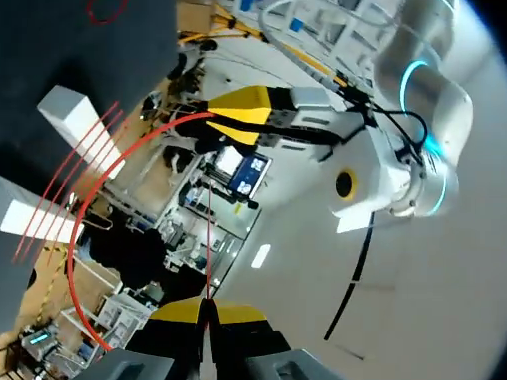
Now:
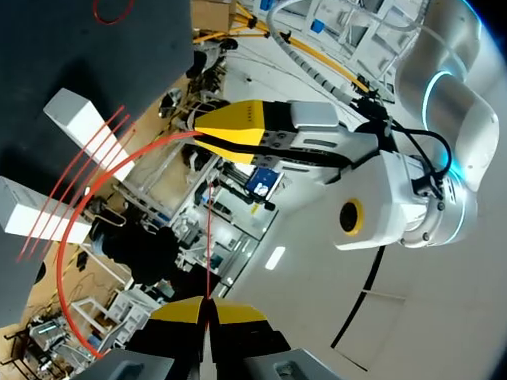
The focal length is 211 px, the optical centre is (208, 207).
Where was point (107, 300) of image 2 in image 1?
[96, 307]
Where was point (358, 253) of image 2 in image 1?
[345, 245]
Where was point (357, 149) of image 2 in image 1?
[346, 126]
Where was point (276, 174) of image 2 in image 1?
[258, 172]
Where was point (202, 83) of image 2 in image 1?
[182, 85]
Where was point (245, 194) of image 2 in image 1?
[228, 194]
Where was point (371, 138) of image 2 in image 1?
[357, 116]
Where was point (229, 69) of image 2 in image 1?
[208, 70]
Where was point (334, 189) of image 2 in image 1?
[327, 164]
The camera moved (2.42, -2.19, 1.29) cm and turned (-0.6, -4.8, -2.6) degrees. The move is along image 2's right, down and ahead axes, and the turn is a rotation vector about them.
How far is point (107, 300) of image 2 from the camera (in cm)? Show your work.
Same point in image 1: (96, 307)
Lens distortion: too large to triangulate
Depth ≈ 394.1 cm
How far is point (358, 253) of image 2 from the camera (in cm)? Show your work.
Same point in image 1: (345, 245)
Lens distortion: too large to triangulate
Depth ≈ 190.7 cm
